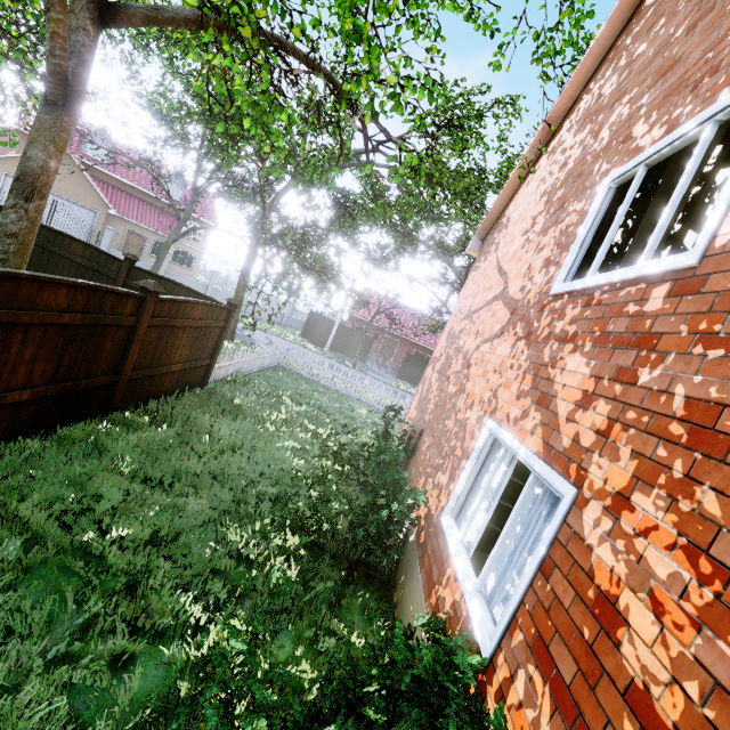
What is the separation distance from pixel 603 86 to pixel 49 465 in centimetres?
948

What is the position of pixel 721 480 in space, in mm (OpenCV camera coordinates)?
(1568, 509, 1605)

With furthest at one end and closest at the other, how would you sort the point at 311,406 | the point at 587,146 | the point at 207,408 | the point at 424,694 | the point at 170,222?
1. the point at 170,222
2. the point at 311,406
3. the point at 207,408
4. the point at 587,146
5. the point at 424,694

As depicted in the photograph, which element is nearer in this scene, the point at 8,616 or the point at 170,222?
the point at 8,616

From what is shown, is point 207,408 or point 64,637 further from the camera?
point 207,408

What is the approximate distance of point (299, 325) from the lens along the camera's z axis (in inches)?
1426

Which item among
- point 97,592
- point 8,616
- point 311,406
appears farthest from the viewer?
point 311,406

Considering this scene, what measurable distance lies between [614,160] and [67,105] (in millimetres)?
7669

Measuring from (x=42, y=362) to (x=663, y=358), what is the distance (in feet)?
20.6

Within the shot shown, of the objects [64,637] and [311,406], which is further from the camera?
[311,406]

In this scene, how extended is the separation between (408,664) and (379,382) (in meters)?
24.5

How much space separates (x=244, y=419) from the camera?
8945 mm

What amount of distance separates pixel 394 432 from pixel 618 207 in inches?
422

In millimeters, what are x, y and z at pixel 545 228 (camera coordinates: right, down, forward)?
(2715, -2047, 5480)

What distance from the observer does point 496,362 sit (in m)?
5.08

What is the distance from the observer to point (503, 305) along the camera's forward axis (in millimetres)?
5922

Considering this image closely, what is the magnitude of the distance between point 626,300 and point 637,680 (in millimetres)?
2384

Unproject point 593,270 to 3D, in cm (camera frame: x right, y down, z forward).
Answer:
(224, -92, 357)

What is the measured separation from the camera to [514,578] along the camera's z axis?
9.63 feet

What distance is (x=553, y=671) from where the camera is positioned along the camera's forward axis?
203 centimetres

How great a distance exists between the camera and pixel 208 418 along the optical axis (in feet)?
25.4

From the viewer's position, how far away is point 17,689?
2568mm

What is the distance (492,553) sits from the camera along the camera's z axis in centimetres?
316
